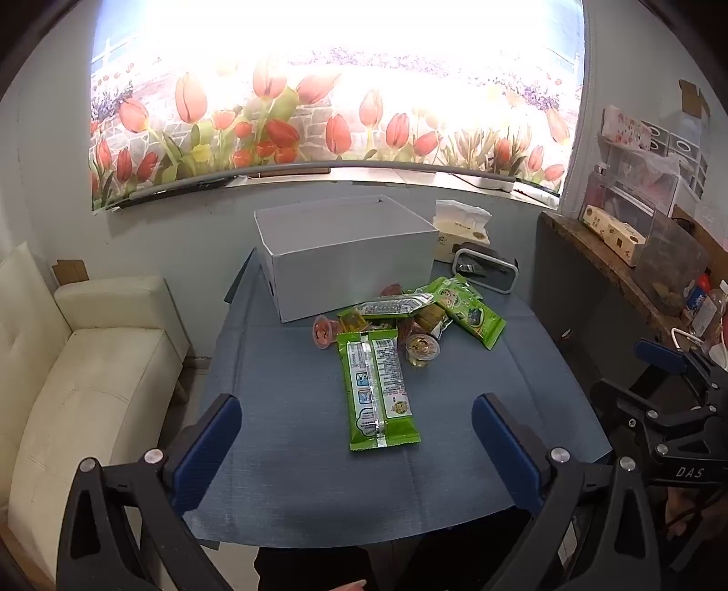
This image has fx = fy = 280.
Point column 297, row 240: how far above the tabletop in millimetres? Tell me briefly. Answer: Point column 297, row 240 is 38 millimetres above the tabletop.
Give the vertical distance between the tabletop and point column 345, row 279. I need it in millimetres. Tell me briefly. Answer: Point column 345, row 279 is 55 millimetres above the tabletop.
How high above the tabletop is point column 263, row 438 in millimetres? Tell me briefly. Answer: Relative to the tabletop, the height of point column 263, row 438 is 0 millimetres.
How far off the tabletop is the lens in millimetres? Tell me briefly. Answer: The camera is 300 millimetres above the tabletop.
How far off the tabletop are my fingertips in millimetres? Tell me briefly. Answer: The fingertips are 188 millimetres off the tabletop.
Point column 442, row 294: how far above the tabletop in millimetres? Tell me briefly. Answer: Measured up from the tabletop, point column 442, row 294 is at 30 millimetres.
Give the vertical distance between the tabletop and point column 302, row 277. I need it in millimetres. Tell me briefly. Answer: Relative to the tabletop, the height of point column 302, row 277 is 77 millimetres.
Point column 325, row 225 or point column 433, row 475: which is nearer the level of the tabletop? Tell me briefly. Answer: Of point column 325, row 225 and point column 433, row 475, point column 433, row 475 is lower.
